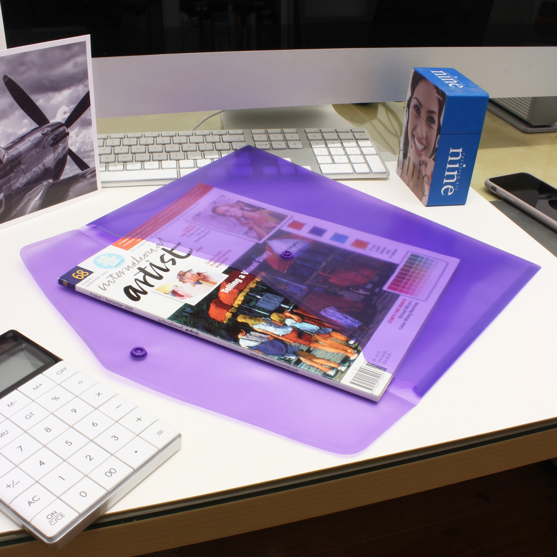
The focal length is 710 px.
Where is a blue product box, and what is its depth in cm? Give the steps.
Pixel: (441, 135)
Endpoints: (434, 205), (446, 68)
Apparent size = sqrt((446 - 434)^2 + (205 - 68)^2) = 138 px
Actual size ≈ 12.3 cm
Depth = focal length * actual size / apparent size = 710 * 12.3 / 138 = 63.3 cm
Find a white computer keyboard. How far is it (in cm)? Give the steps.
Pixel: (219, 143)
Endpoints: (99, 155), (375, 150)
Apparent size = sqrt((375 - 99)^2 + (155 - 150)^2) = 276 px
Actual size ≈ 27.6 cm
Depth = focal length * actual size / apparent size = 710 * 27.6 / 276 = 71.0 cm
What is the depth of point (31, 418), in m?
0.43
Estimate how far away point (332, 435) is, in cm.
44.2
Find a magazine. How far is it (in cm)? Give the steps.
Pixel: (272, 286)
Endpoints: (66, 273), (425, 317)
Apparent size = sqrt((425 - 66)^2 + (317 - 273)^2) = 362 px
Actual size ≈ 26.9 cm
Depth = focal length * actual size / apparent size = 710 * 26.9 / 362 = 52.8 cm
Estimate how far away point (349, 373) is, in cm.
46.9
